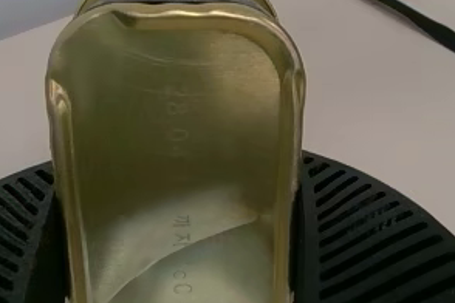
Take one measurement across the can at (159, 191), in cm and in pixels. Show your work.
Actual size ~ 4.5 cm
Edge pixels: (57, 194), (295, 188)
Apparent size = sqrt((295 - 57)**2 + (194 - 188)**2) = 238 px
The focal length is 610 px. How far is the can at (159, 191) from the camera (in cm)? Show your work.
Distance = focal length * actual size / apparent size = 610 * 4.5 / 238 = 11.5 cm
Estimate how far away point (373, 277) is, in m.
0.093
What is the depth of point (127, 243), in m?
0.116
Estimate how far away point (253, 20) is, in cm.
10.5
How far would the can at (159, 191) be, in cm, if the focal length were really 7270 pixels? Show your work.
Distance = focal length * actual size / apparent size = 7270 * 4.5 / 238 = 137.5 cm
